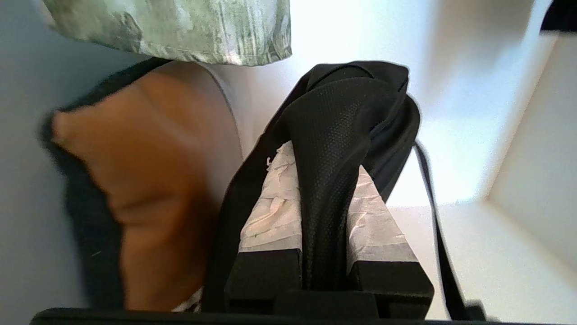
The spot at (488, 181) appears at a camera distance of 0.778 meters.
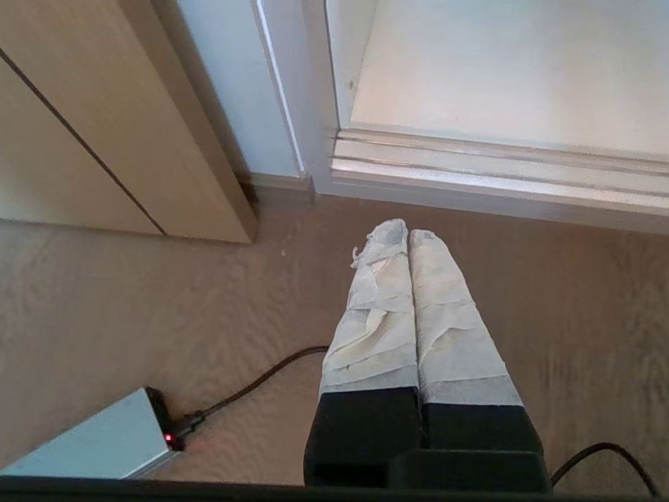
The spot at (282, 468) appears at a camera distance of 0.631 meters.
